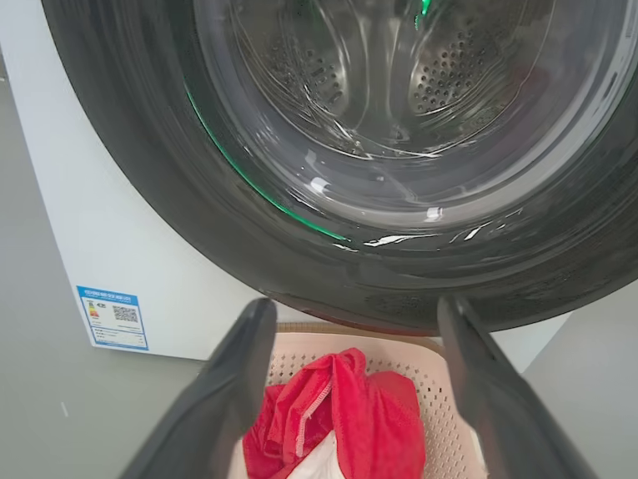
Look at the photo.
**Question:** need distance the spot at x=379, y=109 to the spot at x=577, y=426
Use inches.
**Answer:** 24.0

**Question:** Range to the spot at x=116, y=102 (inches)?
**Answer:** 13.4

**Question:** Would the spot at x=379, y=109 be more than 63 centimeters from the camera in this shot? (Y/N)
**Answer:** N

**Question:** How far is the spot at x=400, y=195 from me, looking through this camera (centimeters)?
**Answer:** 41.1

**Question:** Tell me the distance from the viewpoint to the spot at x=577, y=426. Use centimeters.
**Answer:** 60.6

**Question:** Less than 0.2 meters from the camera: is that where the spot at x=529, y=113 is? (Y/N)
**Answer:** N

